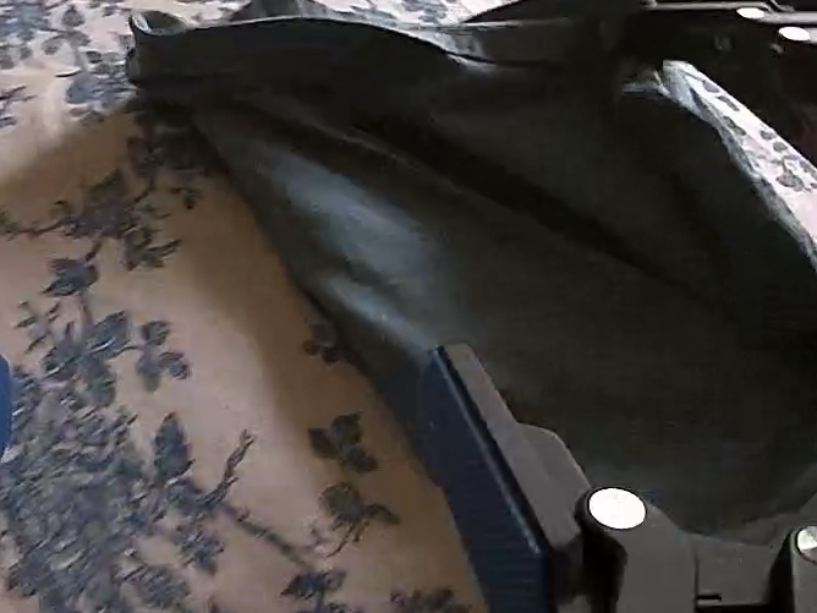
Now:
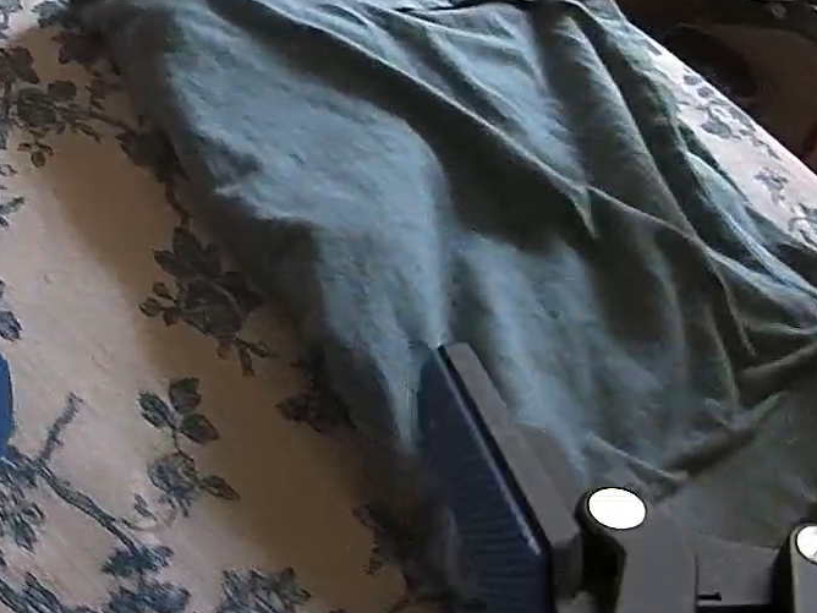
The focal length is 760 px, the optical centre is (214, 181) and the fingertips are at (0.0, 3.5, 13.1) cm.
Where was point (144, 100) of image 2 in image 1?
[271, 146]
